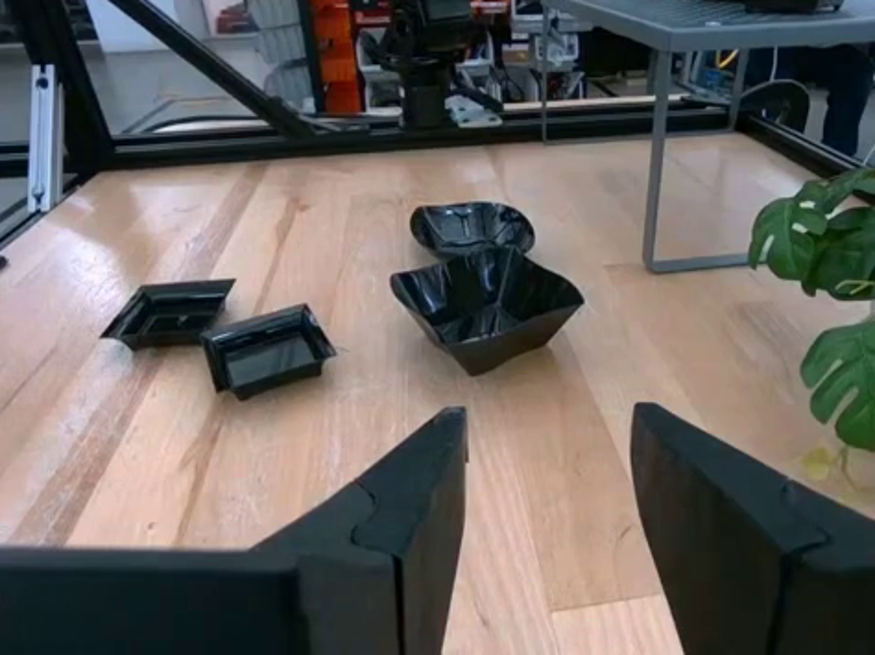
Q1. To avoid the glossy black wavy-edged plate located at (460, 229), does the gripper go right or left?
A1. right

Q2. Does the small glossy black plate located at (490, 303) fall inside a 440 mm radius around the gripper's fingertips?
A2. yes

